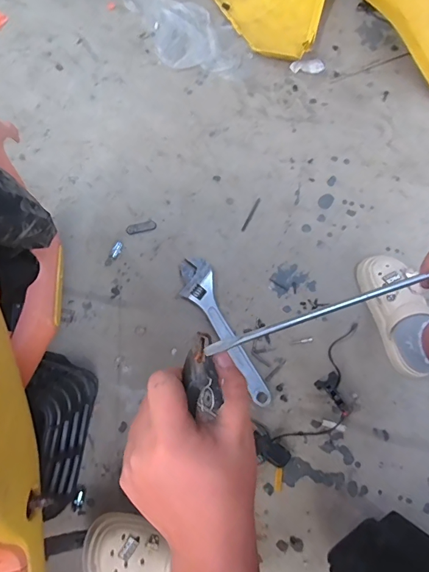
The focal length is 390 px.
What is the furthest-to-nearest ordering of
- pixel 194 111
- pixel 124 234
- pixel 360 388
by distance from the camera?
1. pixel 194 111
2. pixel 124 234
3. pixel 360 388

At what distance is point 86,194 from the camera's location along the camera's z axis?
36.87 inches

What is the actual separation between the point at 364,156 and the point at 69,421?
87.7cm

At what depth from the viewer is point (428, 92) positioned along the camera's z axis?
0.988 m

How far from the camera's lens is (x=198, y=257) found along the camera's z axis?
884mm

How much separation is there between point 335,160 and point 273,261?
1.009 feet

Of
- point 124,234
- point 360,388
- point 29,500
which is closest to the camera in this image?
point 29,500

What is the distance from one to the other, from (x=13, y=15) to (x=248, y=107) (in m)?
0.707

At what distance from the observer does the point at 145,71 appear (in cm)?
103.2

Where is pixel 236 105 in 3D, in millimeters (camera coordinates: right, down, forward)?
(56, -465, 1002)

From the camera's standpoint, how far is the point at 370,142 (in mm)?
971

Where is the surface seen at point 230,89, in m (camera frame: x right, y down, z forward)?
(0.042, -0.512, 1.015)

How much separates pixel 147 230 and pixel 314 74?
1.994 feet

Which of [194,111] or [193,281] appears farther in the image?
[194,111]

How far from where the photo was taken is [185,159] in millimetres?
961

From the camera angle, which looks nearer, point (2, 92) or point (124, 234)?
point (124, 234)

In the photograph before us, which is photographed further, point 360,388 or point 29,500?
point 360,388

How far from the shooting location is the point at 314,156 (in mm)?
964

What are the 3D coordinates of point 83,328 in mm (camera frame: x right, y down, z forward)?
(-288, 94, 853)

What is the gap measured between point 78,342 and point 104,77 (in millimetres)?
700

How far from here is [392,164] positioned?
0.951 metres

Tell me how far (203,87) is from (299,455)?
91.5cm

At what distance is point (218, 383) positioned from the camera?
25.1 cm
